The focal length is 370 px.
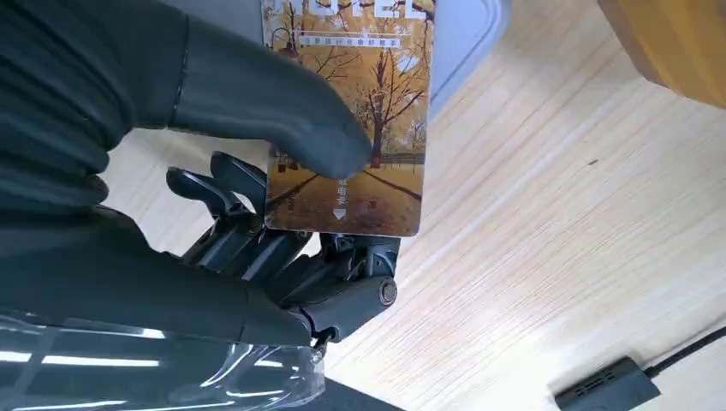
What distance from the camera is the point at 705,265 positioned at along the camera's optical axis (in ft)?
0.751

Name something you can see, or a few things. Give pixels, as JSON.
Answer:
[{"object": "autumn-tree printed card", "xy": [390, 120]}]

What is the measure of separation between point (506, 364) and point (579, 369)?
61mm

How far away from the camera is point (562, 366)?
272 mm

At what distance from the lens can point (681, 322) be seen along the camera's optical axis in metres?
0.257

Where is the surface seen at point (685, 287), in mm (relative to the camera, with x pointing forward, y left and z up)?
(238, -209, -51)

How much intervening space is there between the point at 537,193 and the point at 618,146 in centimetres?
4.4

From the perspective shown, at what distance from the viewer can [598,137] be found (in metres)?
0.181

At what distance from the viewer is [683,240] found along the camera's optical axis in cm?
21.8

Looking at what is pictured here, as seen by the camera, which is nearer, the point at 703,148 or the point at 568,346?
the point at 703,148

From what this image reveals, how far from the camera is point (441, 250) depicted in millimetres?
209

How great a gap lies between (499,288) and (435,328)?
0.049 metres

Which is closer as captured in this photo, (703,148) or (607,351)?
(703,148)

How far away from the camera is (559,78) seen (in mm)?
165

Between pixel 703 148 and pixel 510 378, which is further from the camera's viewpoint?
pixel 510 378

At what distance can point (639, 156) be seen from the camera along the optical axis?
0.187m

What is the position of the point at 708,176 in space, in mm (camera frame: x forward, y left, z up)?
(196, -184, 17)

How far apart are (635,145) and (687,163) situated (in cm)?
3.4
